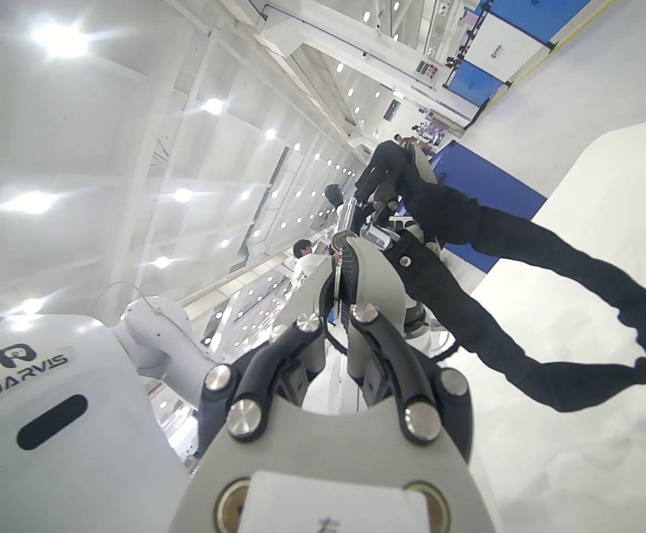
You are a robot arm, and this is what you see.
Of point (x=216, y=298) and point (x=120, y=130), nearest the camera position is point (x=120, y=130).
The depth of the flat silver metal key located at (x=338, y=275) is 0.12 m.
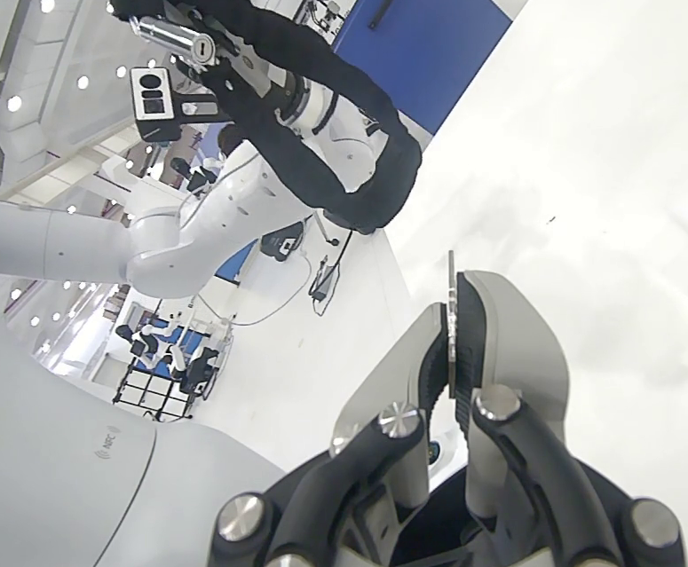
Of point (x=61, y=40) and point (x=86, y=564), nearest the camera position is point (x=86, y=564).
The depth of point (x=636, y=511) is 0.06 m.
